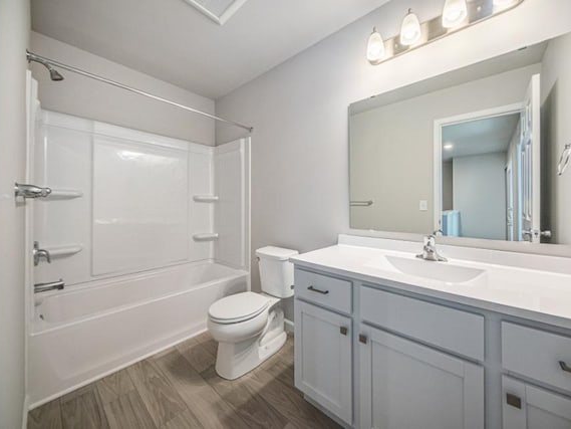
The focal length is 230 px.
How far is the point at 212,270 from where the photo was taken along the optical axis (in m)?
2.80

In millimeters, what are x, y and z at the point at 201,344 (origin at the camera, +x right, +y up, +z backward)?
(-686, -1071, -1988)

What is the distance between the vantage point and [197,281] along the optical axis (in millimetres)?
2738

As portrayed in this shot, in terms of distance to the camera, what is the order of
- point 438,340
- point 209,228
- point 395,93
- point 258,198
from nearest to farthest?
1. point 438,340
2. point 395,93
3. point 258,198
4. point 209,228

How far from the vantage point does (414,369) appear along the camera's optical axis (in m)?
0.89

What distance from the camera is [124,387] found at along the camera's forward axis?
1549 mm

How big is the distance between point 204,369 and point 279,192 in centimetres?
147

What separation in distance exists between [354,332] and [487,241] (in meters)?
0.83

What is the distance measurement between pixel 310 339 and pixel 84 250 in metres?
2.05

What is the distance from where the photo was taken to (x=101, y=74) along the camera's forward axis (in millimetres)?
2219

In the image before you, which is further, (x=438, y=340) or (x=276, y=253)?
(x=276, y=253)

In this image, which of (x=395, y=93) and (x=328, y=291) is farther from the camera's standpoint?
(x=395, y=93)

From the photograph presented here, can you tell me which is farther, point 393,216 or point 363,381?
point 393,216

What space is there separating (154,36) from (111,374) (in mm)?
2479

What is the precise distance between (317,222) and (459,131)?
1081mm

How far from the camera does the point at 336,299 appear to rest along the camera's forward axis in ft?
3.71

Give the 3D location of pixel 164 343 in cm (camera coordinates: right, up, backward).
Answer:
(-96, -103, -194)

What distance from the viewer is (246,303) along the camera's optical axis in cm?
171

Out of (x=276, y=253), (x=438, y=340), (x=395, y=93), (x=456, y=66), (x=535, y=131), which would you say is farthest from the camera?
(x=276, y=253)

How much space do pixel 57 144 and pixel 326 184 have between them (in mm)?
2159

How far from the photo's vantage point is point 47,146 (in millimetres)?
1942

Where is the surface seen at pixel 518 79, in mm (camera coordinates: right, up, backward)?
(1112, 641, -1048)

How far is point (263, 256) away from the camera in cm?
201
